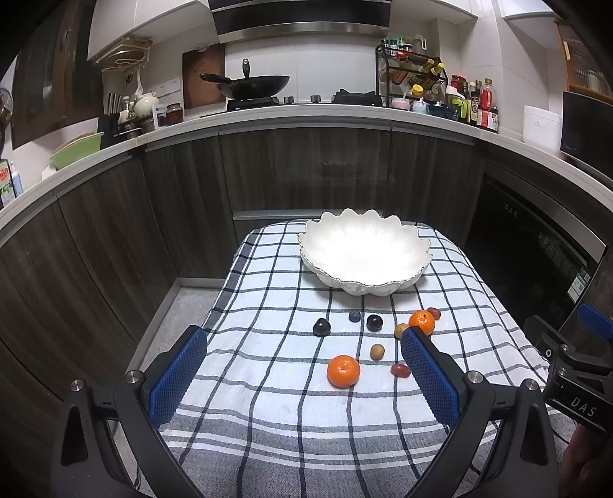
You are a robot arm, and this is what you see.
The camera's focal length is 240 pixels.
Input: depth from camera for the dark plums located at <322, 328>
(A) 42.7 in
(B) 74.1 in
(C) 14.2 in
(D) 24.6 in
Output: (C)
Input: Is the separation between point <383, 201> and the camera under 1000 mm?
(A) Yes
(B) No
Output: (A)
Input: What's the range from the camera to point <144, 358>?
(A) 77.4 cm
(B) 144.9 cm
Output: (A)
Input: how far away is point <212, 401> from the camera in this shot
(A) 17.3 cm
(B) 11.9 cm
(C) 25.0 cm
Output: (C)
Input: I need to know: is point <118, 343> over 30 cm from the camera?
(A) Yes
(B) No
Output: (A)
